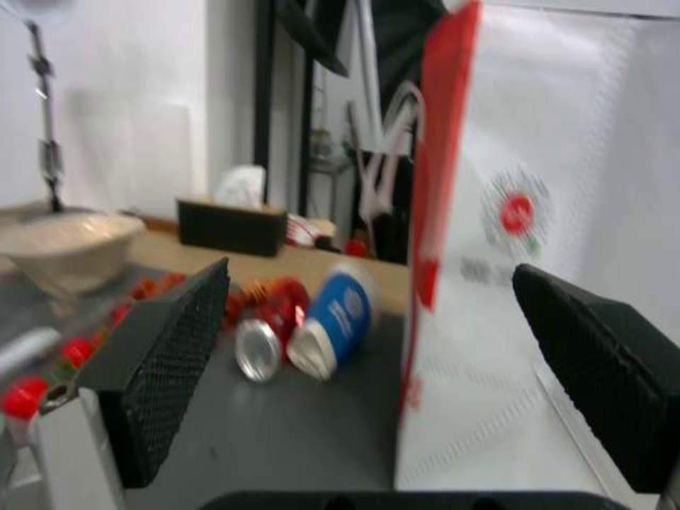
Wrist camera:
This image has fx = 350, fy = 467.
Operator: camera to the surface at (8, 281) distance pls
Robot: 560 millimeters.
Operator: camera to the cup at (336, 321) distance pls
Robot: 428 millimeters.
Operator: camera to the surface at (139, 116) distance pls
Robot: 809 millimeters.
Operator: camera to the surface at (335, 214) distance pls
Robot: 2177 millimeters.
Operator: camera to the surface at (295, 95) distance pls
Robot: 1252 millimeters.
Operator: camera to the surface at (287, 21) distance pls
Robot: 966 millimeters.
